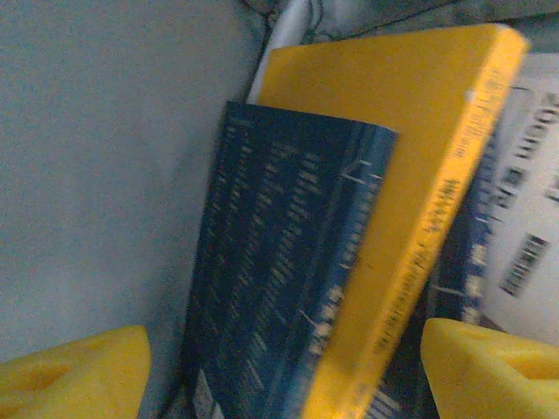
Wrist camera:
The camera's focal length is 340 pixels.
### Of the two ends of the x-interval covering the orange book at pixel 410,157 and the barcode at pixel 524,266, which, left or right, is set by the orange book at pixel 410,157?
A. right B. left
B.

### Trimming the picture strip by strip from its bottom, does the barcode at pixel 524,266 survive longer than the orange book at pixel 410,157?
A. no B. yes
A.

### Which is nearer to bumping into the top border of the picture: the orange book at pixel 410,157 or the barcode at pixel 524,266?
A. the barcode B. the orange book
B.

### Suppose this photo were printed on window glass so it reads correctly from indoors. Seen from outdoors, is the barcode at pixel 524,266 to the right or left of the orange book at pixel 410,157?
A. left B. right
A.

